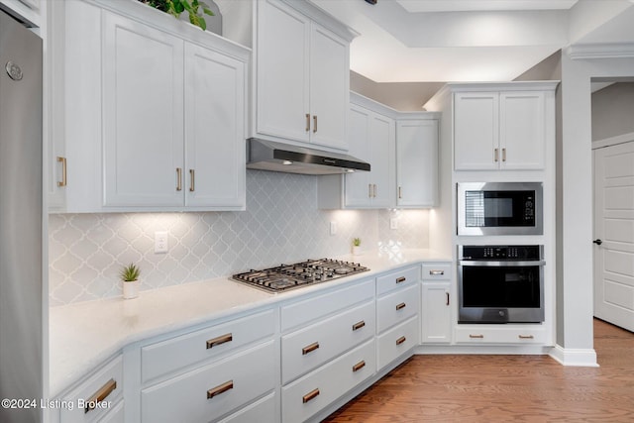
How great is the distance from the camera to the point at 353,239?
3.36 m

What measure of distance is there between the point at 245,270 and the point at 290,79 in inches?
52.6

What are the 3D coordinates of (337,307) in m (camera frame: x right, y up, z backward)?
(0.13, -0.63, -2.21)

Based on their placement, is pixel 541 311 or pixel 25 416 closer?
pixel 25 416

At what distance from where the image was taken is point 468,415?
2.27 m

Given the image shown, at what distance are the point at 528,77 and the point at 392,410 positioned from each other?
3432 mm

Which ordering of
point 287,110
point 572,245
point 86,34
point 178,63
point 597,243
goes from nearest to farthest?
point 86,34, point 178,63, point 287,110, point 572,245, point 597,243

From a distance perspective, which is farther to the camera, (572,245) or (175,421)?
(572,245)

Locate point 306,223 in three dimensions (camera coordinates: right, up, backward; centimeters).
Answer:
(-9, -10, -290)

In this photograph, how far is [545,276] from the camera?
3.10m

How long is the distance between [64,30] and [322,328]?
194 centimetres

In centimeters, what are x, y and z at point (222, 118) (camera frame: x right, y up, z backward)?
(-53, 52, -189)

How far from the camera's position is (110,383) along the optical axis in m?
1.18

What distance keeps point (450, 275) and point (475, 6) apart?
2.35 metres

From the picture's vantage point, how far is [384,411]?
7.64 feet

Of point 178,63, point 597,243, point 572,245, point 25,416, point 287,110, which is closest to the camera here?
point 25,416

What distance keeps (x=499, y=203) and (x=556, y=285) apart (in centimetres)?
90

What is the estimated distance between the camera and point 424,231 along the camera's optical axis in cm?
374

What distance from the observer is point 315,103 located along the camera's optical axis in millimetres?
2383

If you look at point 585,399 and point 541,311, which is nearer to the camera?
point 585,399

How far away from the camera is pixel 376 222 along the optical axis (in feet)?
11.8

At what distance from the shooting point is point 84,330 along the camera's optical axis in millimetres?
1335

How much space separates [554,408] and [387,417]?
1.18 metres
